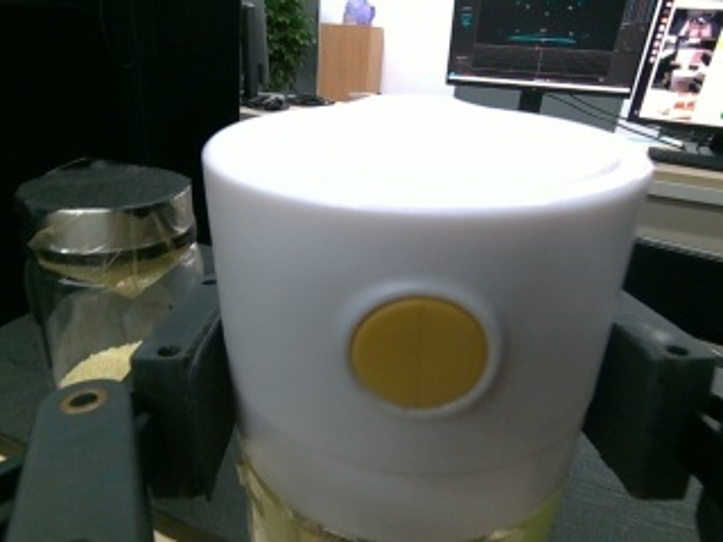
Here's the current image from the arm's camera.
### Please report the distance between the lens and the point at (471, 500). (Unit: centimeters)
approximately 6.8 centimeters

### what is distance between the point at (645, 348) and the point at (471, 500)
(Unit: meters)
approximately 0.033 meters

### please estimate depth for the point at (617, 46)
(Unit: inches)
approximately 59.4 inches

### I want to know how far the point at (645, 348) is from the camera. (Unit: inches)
approximately 2.8 inches

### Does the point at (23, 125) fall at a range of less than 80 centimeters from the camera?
no

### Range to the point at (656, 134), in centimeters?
approximately 160.5 centimeters

